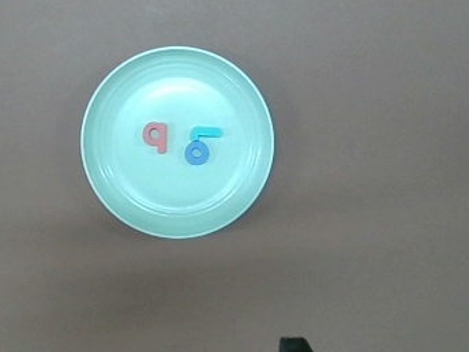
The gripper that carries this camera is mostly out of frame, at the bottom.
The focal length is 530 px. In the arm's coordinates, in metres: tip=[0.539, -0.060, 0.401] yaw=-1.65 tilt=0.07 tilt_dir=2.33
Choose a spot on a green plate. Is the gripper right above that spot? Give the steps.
Green plate: at (177, 82)
Spot straight below the gripper: (166, 155)
Offset right in the image ≈ 0.014 m
Offset up in the image ≈ 0.076 m
Image right, in the arm's axes = (cos(yaw), sin(yaw)) = (cos(-1.65), sin(-1.65)) = (-0.079, -0.997)
Image up, in the arm's axes = (-sin(yaw), cos(yaw)) = (0.997, -0.079)
Move = offset right × image right + offset up × image up = 0.014 × (-0.079, -0.997) + 0.076 × (0.997, -0.079) = (0.075, -0.020) m
Target = tip + move = (0.539, -0.060) + (0.075, -0.020) = (0.614, -0.080) m
Length of the move = √(0.075² + (-0.020)²) = 0.078 m
Lined up (within 0.02 m)? 0.078 ≥ 0.02, so no
